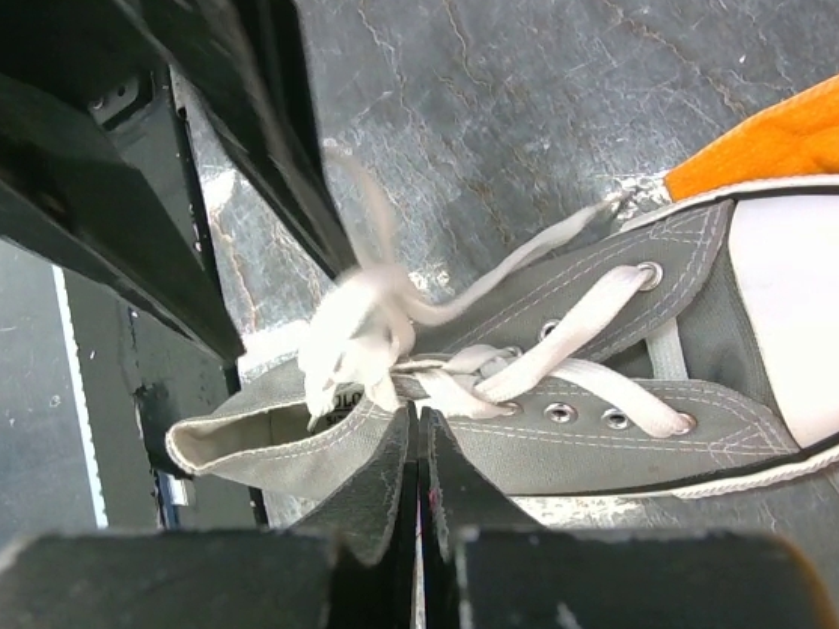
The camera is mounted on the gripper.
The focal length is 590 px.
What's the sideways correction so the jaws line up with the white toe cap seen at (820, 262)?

right 10.3cm

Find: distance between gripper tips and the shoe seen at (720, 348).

around 8.6cm

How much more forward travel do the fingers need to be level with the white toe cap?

around 3.2cm

